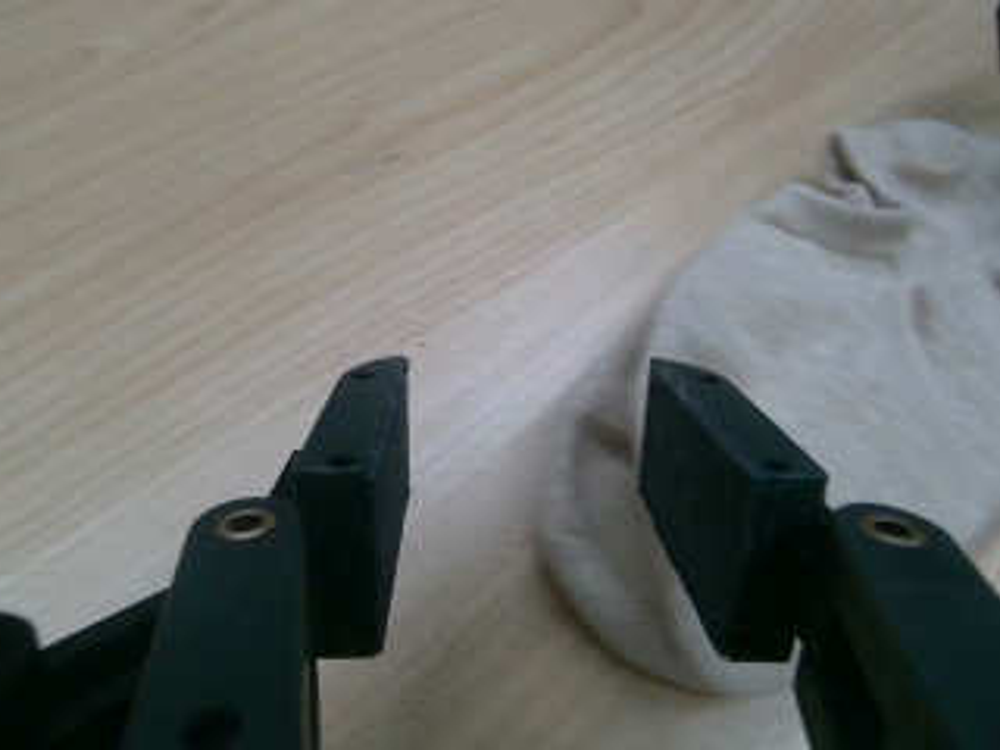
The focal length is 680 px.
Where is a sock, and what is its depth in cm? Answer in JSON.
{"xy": [898, 301], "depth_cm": 17.4}
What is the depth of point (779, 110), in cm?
23.0
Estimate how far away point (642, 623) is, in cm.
13.0
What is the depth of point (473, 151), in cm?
21.4
